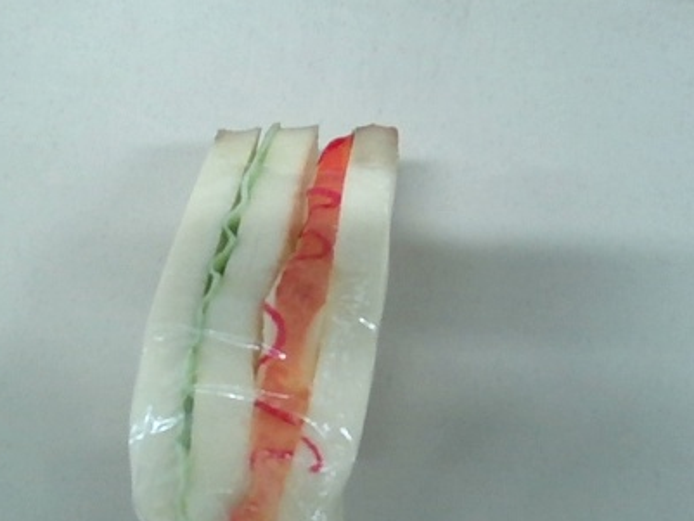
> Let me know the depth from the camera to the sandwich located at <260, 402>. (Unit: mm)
Roughly 119 millimetres from the viewpoint.
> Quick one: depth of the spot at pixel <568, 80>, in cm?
Its depth is about 21.6 centimetres.
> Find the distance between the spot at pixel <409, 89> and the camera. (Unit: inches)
I'd estimate 8.4 inches.
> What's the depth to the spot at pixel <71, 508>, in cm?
The camera is 23.3 centimetres from the spot at pixel <71, 508>.
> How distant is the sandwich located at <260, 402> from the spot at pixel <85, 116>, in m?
approx 0.132 metres
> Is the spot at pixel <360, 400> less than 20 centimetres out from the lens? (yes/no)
yes
